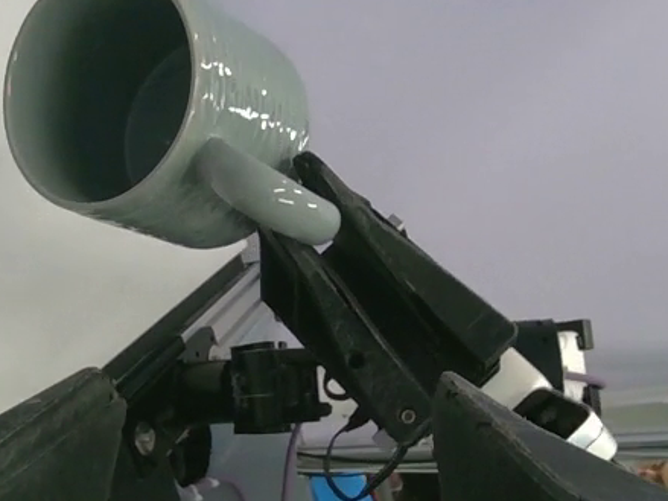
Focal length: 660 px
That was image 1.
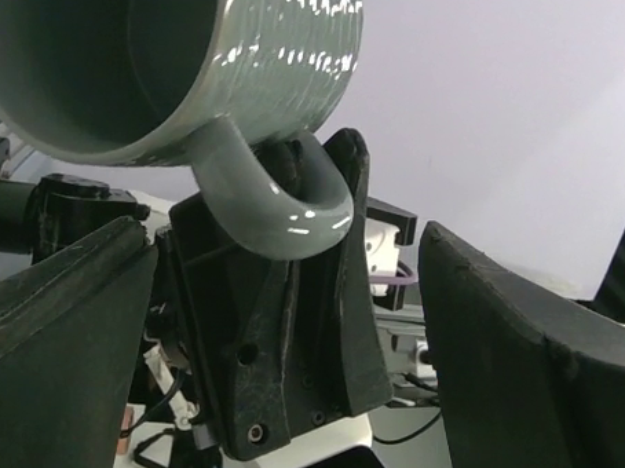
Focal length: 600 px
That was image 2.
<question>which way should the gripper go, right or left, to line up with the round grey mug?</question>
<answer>left</answer>
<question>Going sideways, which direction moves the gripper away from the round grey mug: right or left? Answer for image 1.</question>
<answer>right</answer>
